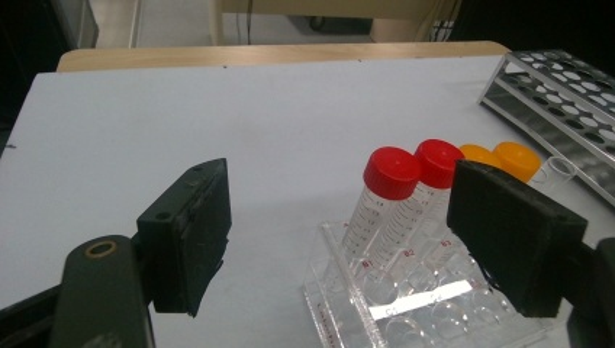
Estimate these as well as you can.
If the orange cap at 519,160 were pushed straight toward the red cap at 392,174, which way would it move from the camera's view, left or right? left
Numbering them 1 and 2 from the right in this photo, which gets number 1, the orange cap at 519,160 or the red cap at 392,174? the orange cap
